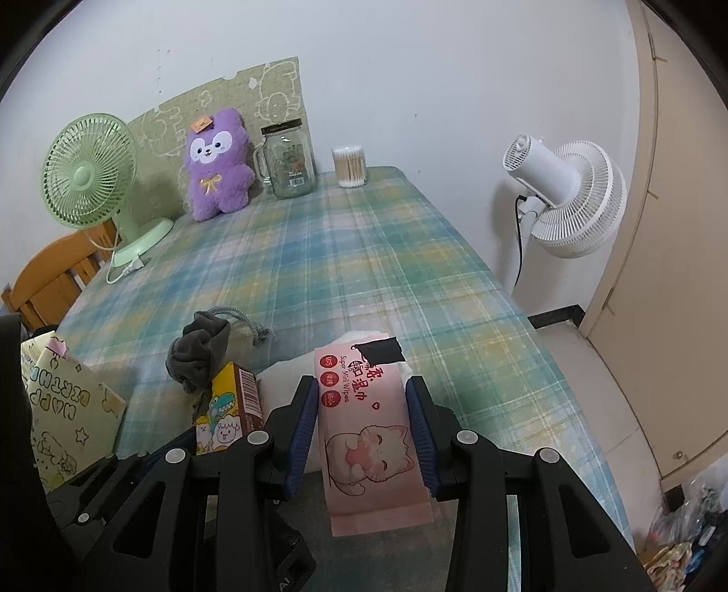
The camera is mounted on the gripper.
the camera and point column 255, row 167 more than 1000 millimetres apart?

No.

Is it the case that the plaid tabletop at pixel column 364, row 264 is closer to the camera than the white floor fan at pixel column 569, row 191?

Yes.

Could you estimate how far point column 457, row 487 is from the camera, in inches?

2.5 inches.

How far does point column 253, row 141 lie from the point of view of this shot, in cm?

46.3 centimetres.

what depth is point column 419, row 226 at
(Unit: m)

0.324 metres.

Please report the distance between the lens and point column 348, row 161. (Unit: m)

0.428 metres.

